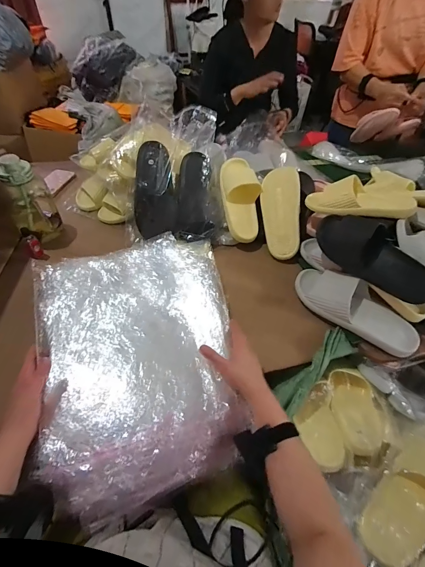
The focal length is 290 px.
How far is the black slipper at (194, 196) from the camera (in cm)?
78.7
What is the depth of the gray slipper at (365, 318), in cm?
65.1
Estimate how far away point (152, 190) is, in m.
0.740
